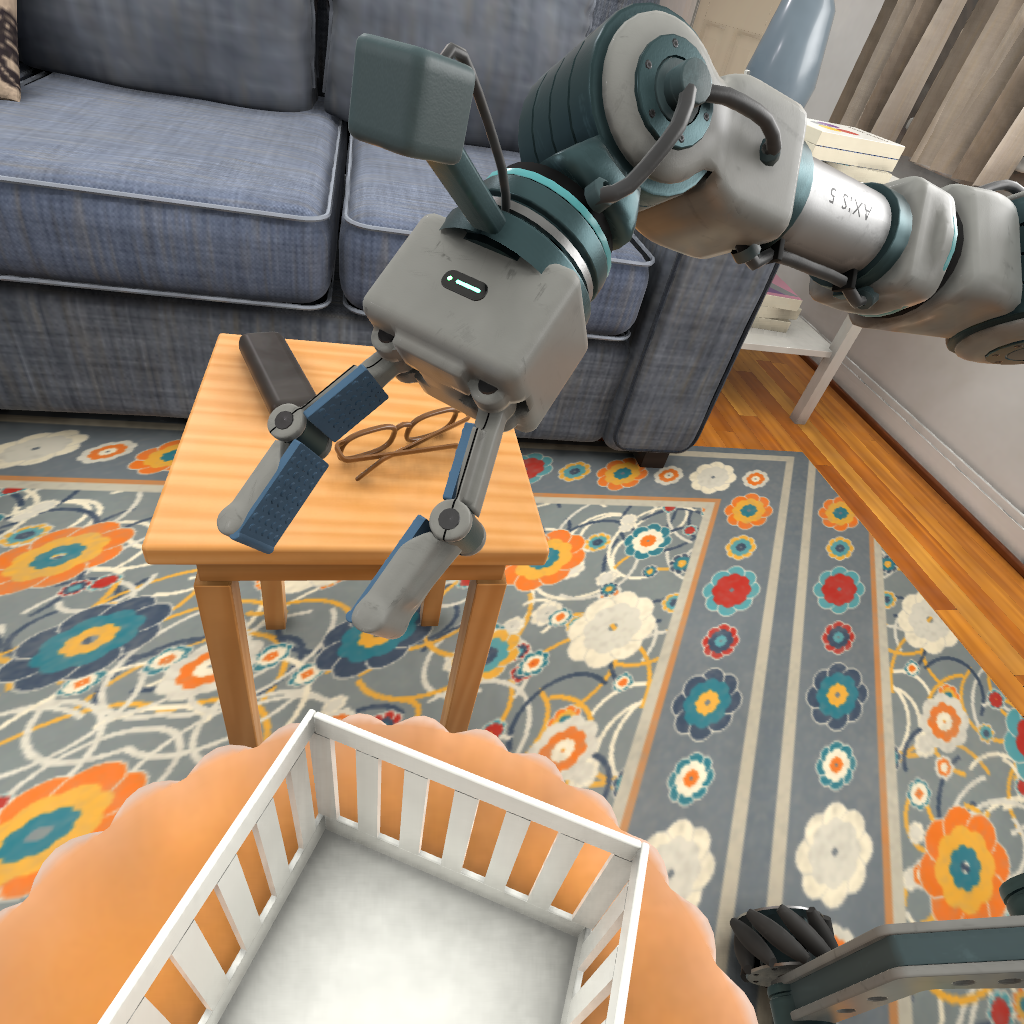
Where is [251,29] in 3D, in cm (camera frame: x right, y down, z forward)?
(-51.0, -94.4, 121.3)

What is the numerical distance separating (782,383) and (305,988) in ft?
6.553

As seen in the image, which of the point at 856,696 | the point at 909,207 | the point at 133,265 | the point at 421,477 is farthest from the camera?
the point at 856,696

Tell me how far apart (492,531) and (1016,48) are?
5.518 feet

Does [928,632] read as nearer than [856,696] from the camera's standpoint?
No

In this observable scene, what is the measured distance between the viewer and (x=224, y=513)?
9.10 inches

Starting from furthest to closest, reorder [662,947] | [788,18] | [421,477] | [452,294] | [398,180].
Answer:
1. [788,18]
2. [398,180]
3. [421,477]
4. [662,947]
5. [452,294]

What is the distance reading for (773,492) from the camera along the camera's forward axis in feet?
4.774

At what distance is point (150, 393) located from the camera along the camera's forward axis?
1097mm

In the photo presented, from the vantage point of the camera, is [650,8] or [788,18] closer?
[650,8]

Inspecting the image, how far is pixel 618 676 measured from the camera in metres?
0.982

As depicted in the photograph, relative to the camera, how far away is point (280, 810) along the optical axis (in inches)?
12.66

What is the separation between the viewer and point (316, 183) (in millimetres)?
1042

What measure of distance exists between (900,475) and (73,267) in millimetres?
1840

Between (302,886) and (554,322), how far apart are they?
11.02 inches

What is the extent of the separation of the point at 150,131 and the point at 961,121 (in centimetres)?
168.9

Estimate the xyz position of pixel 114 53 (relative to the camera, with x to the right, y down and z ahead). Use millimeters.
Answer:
(-766, -883, 1194)

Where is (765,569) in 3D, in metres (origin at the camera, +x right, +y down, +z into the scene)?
(0.508, 0.115, 1.243)

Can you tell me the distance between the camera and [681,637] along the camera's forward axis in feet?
3.503

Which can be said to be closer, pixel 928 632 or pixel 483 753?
pixel 483 753

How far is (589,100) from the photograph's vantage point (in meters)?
0.229

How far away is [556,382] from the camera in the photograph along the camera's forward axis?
0.816 ft

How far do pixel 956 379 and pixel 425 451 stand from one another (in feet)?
5.343
